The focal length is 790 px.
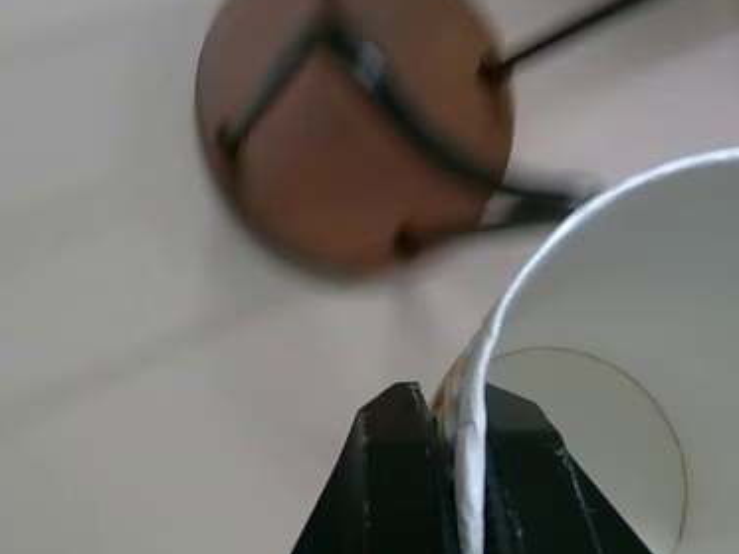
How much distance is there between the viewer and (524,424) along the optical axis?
7.2cm

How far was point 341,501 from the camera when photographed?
6.5 cm

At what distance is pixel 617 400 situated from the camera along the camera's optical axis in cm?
14.3

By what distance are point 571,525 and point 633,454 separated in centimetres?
9.2

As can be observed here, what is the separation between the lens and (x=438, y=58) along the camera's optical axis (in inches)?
10.44

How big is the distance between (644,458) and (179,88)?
7.03 inches

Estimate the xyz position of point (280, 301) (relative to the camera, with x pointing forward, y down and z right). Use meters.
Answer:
(0.255, 0.008, -0.029)

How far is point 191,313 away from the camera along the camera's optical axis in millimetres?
249

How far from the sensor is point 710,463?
0.140 m

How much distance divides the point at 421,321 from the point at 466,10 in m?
0.107

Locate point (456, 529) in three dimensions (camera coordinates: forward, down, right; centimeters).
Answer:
(6.6, 2.2, 0.7)

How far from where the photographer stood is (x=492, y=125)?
27.0cm

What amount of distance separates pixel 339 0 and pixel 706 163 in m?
0.202

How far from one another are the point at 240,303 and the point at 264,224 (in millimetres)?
27

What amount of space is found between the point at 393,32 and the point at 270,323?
103 millimetres

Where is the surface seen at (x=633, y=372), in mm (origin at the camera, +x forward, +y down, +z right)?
(140, 17, 47)

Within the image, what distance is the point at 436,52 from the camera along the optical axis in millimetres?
265

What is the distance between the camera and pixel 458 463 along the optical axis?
0.226 feet
